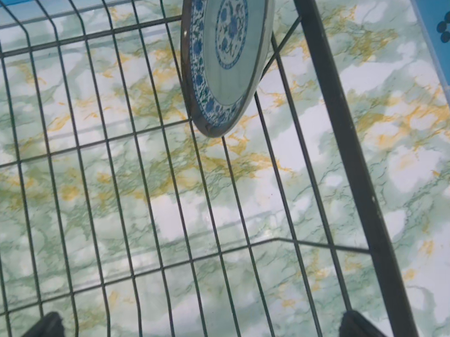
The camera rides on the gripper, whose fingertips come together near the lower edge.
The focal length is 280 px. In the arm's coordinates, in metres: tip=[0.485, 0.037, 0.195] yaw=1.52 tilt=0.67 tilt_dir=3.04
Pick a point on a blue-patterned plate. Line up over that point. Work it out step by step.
Blue-patterned plate: at (227, 19)
Spot straight below the gripper: (186, 266)
Gap right in the image ≈ 0.027 m
Gap up in the image ≈ 0.181 m
Image right, in the arm's axes = (cos(yaw), sin(yaw)) = (cos(1.52), sin(1.52)) = (0.051, 0.999)
Image up, in the arm's axes = (-sin(yaw), cos(yaw)) = (-0.999, 0.051)
Move = gap right × image right + gap up × image up = 0.027 × (0.051, 0.999) + 0.181 × (-0.999, 0.051) = (-0.179, 0.036) m
Goal = tip + move = (0.485, 0.037) + (-0.179, 0.036) = (0.306, 0.073) m
Distance to move = √((-0.179)² + 0.036²) = 0.183 m
Lined up already (within 0.02 m)? 0.183 ≥ 0.02, so no
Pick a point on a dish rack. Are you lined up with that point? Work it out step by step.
Dish rack: at (27, 176)
Spot straight below the gripper: (186, 266)
Gap right in the image ≈ -0.154 m
Gap up in the image ≈ 0.075 m
Image right, in the arm's axes = (cos(yaw), sin(yaw)) = (cos(1.52), sin(1.52)) = (0.051, 0.999)
Image up, in the arm's axes = (-sin(yaw), cos(yaw)) = (-0.999, 0.051)
Move = gap right × image right + gap up × image up = -0.154 × (0.051, 0.999) + 0.075 × (-0.999, 0.051) = (-0.083, -0.150) m
Goal = tip + move = (0.485, 0.037) + (-0.083, -0.150) = (0.402, -0.113) m
Distance to move = √((-0.083)² + (-0.150)²) = 0.171 m
Lined up (within 0.02 m)? 0.171 ≥ 0.02, so no
